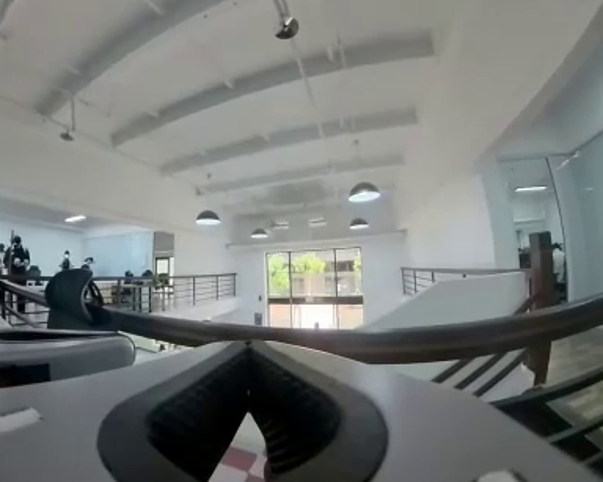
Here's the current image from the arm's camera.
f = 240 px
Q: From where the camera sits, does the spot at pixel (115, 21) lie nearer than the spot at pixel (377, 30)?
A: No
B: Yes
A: B
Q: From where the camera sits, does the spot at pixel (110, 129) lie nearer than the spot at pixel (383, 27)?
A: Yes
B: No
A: B
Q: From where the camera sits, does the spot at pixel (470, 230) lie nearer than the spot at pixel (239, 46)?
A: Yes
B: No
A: B
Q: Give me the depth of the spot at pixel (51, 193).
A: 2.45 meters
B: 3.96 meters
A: A
